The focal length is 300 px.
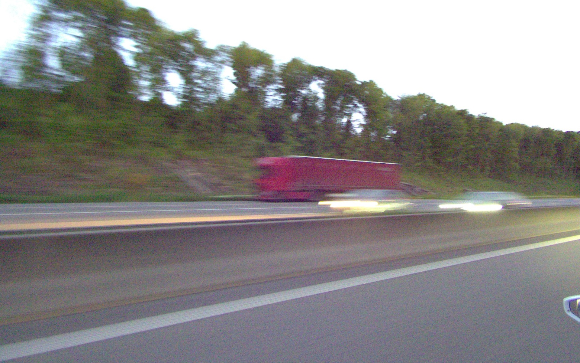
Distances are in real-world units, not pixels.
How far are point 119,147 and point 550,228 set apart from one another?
153 feet

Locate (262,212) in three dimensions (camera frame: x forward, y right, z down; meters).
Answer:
(17.20, -1.70, 1.58)

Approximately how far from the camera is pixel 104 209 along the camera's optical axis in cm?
1680

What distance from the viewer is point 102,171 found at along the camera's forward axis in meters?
35.1

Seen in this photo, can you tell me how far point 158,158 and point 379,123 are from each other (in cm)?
5450

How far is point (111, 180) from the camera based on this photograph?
33866mm

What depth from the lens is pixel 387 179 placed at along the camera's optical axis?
32.6 m

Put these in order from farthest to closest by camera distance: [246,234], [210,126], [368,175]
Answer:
1. [210,126]
2. [368,175]
3. [246,234]

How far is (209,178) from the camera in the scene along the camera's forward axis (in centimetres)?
4058

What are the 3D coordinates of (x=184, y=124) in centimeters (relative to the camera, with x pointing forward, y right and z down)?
(4613, -1672, -875)

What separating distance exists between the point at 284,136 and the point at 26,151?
134 feet

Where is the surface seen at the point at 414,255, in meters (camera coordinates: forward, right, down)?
(6.20, 2.55, 1.43)

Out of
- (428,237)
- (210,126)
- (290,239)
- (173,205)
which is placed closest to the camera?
(290,239)

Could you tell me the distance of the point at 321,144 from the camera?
213ft

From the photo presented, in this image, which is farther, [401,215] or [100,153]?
[100,153]

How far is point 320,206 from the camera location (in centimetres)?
2281

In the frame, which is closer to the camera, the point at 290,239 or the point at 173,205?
the point at 290,239

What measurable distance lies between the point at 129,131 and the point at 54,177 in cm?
1364

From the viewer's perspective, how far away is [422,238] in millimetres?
6551

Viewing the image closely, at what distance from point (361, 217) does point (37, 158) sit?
1598 inches

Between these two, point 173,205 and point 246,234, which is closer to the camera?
point 246,234

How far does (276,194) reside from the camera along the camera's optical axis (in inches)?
1019

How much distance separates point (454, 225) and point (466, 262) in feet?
5.09
